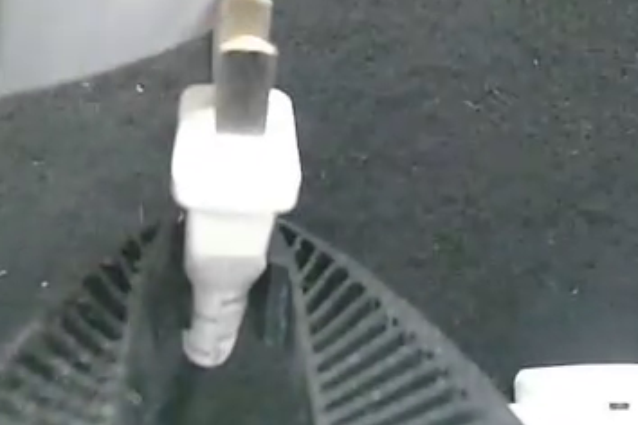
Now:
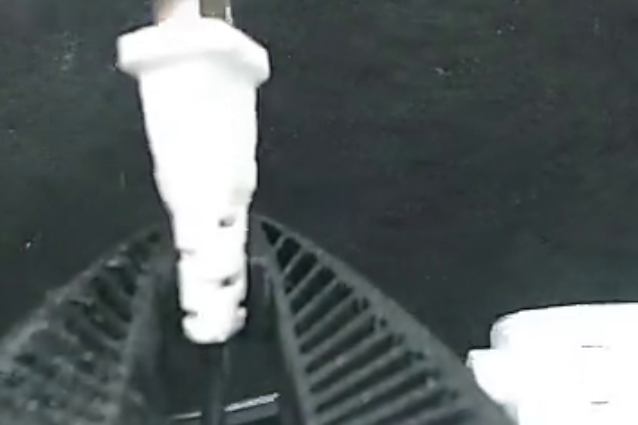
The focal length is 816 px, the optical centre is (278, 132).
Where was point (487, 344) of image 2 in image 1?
[510, 394]
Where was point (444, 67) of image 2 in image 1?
[475, 98]
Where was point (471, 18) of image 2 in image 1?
[505, 47]
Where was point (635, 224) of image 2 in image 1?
out of view
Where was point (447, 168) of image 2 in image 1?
[476, 206]
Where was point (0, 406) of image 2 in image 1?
on the gripper
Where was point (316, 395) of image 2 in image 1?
on the gripper
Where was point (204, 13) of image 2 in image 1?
moved
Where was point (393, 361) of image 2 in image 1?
on the gripper
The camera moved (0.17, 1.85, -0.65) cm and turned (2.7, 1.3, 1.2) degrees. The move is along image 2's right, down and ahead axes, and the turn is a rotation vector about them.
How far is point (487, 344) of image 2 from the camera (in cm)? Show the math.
Same point in image 1: (510, 394)
Lens distortion: small
Corrected for the turn = (510, 394) rotated by (-2.7, -1.3, -1.2) degrees = (500, 430)
Parallax in y = 430 − 344 = 86 px
Pixels from centre = 430 − 132 = 298 px
Depth = (focal length × move down − pixels from centre × move ahead) / parallax = (816 × 1.85 − 298 × (-0.65)) / 86 = (1509.6 − (-193.7)) / 86 = 1703.3 / 86 = 19.8 cm
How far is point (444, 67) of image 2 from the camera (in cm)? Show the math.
Same point in image 1: (475, 98)
Lens distortion: small
Corrected for the turn = (475, 98) rotated by (-2.7, -1.3, -1.2) degrees = (455, 133)
Parallax in y = 133 − 67 = 66 px
Pixels from centre = 133 − 132 = 1 px
Depth = (focal length × move down − pixels from centre × move ahead) / parallax = (816 × 1.85 − 1 × (-0.65)) / 66 = (1509.6 − (-0.65)) / 66 = 1510.25 / 66 = 22.9 cm
